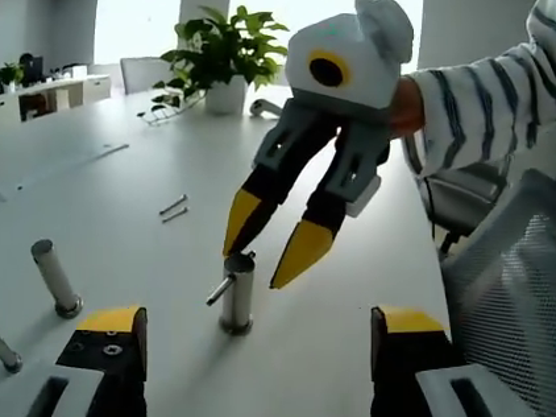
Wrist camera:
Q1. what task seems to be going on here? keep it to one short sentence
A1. someone seems to be using a hand-held gripper to handle a small metal pin at an upright metal post.

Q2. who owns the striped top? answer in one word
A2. unknown

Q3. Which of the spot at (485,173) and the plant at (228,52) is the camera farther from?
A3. the spot at (485,173)

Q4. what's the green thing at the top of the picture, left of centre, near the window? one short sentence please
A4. it's a leafy potted plant in a white pot.

